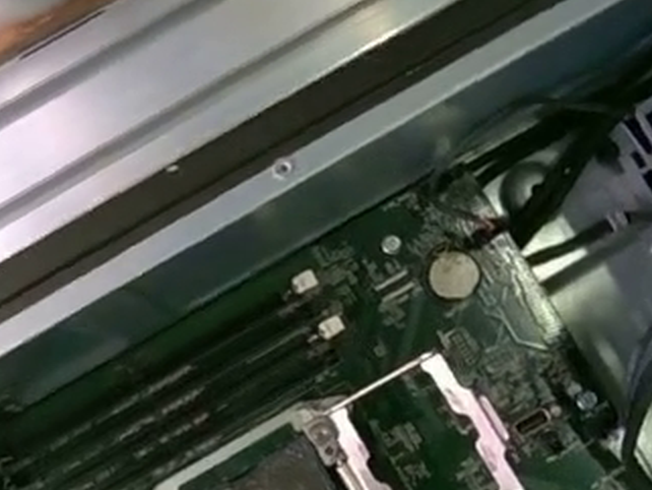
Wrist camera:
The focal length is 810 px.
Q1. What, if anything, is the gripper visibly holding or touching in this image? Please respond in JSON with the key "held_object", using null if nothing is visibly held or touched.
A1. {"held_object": null}

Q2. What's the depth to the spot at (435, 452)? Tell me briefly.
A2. I'd say 32.1 centimeters.

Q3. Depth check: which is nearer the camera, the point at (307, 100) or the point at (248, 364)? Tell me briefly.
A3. The point at (307, 100), by the look of it.

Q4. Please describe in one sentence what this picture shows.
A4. The picture shows a close view of the inside of an electronic device, with a green circuit board beside a long metal panel and dark cables at the right.

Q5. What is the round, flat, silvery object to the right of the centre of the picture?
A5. A coin cell battery

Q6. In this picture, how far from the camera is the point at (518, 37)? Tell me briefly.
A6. It's roughly 19.3 centimeters from the lens.

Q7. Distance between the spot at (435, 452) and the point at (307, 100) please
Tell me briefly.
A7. Around 18.3 centimeters, point to point.

